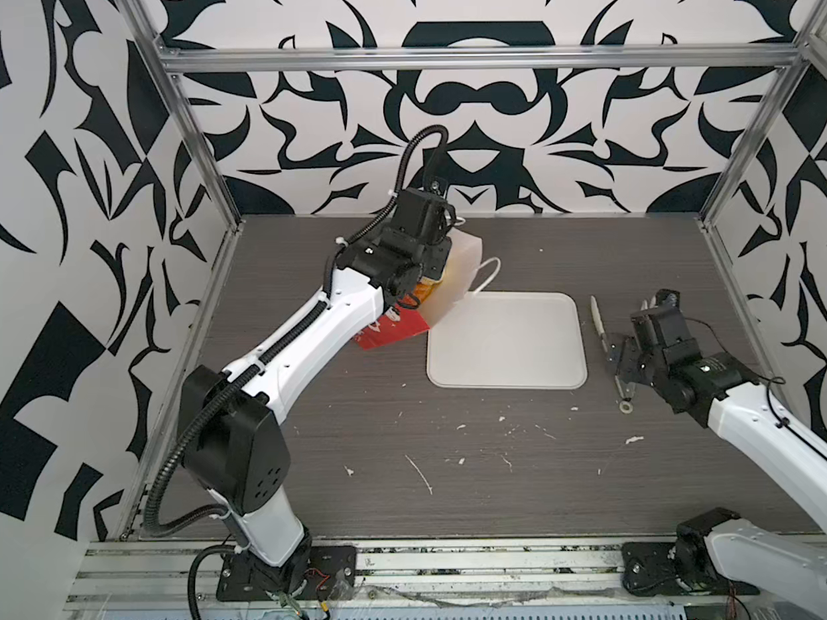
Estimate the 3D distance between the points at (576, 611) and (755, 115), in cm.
99.2
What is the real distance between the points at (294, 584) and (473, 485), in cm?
30.2
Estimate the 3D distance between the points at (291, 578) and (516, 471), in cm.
38.3
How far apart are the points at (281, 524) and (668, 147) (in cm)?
105.0
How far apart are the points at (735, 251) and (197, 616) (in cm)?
123.6
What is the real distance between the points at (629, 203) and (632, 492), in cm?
69.8
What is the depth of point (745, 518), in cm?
65.2
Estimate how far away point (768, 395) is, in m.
0.544
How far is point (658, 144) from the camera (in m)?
1.133
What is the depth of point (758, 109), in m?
1.041
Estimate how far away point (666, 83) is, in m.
1.013
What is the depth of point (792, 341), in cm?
97.7
